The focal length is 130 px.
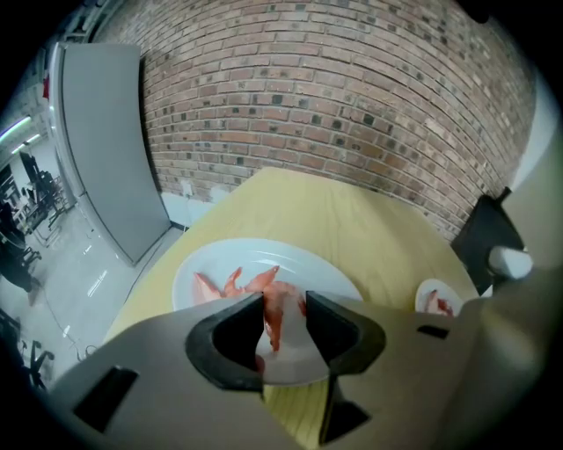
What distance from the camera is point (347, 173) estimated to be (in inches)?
21.66

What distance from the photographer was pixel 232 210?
0.706 feet

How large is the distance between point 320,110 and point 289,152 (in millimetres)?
222

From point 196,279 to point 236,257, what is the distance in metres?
0.05

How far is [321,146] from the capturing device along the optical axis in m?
0.51

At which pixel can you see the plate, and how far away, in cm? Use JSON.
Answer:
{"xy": [188, 274], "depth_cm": 10.9}

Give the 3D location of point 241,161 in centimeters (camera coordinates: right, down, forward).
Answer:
(-21.4, -33.4, 62.4)

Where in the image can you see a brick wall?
[335,97]

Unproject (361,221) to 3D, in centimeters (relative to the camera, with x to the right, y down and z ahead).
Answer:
(15.8, -1.0, 24.3)

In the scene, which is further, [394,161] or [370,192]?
[394,161]

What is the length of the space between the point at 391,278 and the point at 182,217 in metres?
1.33

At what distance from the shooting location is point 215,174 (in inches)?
27.55

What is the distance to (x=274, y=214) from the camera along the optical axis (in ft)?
0.73

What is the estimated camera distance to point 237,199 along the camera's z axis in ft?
0.81

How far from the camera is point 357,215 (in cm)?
25.6

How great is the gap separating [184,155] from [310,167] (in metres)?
0.76

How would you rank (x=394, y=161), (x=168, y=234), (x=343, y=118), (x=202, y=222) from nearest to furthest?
(x=202, y=222) < (x=343, y=118) < (x=394, y=161) < (x=168, y=234)

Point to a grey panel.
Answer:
[105,141]

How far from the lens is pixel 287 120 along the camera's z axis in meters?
0.47

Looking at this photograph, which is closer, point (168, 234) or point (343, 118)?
point (343, 118)
